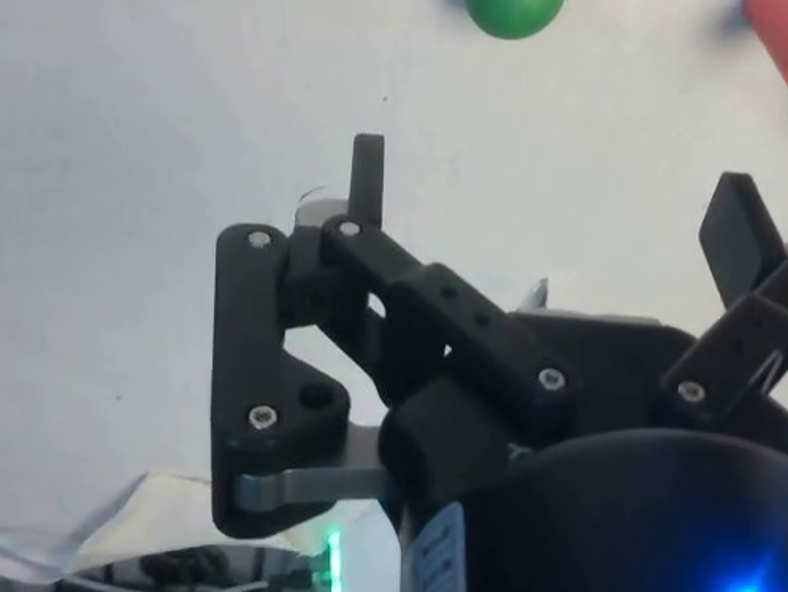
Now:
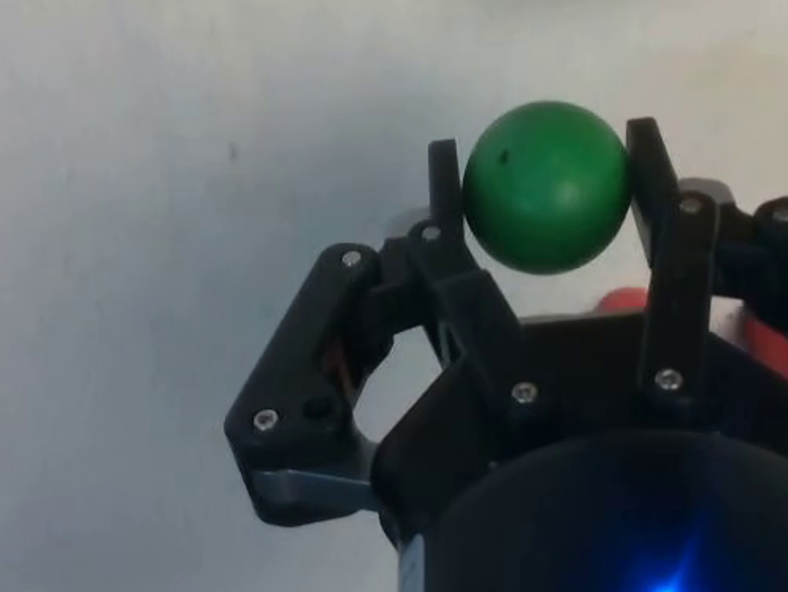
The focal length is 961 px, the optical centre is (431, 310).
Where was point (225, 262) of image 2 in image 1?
out of view
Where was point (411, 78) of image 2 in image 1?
out of view
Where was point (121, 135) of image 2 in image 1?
out of view
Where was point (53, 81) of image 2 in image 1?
out of view
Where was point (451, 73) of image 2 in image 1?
out of view
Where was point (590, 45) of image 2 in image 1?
out of view
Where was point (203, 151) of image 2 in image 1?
out of view
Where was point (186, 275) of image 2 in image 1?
out of view
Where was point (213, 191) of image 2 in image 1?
out of view
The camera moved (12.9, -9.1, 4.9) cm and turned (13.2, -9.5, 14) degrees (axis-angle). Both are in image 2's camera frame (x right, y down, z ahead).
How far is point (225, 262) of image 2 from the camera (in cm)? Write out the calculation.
Match in image 1: out of view, so can't triangulate
Depth: about 37.0 cm
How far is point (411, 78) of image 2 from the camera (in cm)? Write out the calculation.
Match in image 1: out of view, so can't triangulate
Depth: about 33.9 cm
